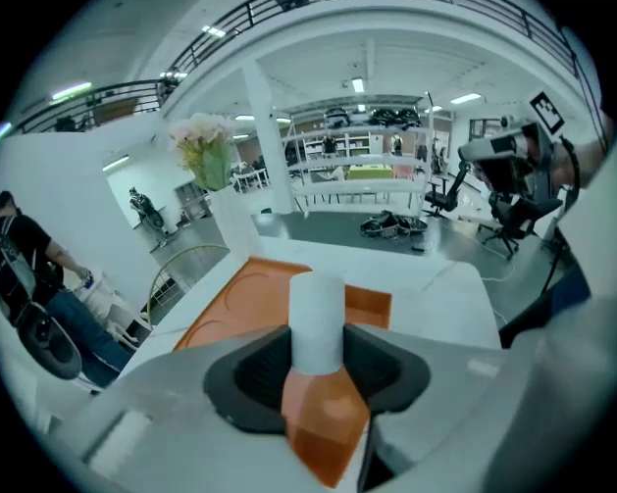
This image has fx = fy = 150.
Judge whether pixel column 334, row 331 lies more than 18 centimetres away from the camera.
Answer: No
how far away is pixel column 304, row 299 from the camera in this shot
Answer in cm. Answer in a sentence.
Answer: Pixel column 304, row 299 sits 10.3 centimetres from the camera.
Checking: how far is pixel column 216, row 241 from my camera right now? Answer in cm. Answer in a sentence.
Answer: The distance from the camera to pixel column 216, row 241 is 224.6 centimetres.
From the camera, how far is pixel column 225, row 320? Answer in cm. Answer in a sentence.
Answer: Pixel column 225, row 320 appears at a camera distance of 18.9 centimetres.
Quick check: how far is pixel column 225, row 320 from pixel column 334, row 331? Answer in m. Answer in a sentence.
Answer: A string stretched from pixel column 225, row 320 to pixel column 334, row 331 would measure 0.175 metres.
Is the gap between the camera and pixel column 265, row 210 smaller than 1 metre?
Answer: No
